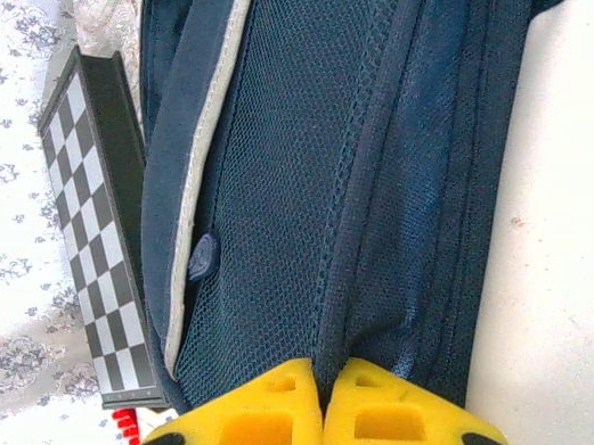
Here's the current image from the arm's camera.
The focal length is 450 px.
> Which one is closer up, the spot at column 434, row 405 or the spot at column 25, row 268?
That would be the spot at column 434, row 405.
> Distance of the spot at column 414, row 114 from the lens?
Approximately 0.089 m.
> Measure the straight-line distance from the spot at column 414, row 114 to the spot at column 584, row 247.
That's roughly 0.040 m.
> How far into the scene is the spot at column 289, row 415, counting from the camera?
Estimated at 0.070 m.
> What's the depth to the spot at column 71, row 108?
Estimated at 0.479 m.
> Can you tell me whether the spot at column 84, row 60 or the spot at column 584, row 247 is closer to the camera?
Looks like the spot at column 584, row 247.
